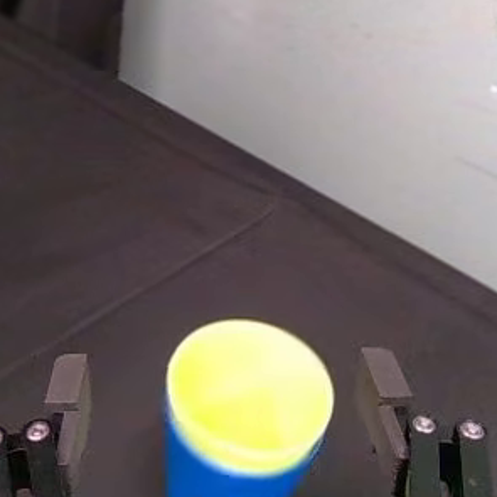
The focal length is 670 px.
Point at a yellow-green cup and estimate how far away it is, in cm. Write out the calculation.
Location: (248, 386)
Edge pixels: (167, 417), (331, 414)
Size in the image = sqrt((331 - 167)^2 + (417 - 414)^2) = 164 px
Physical size ≈ 6.1 cm
Distance = focal length * physical size / size in the image = 670 * 6.1 / 164 = 24.9 cm
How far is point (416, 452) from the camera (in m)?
0.147
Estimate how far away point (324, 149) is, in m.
0.864
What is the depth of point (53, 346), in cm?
38.0
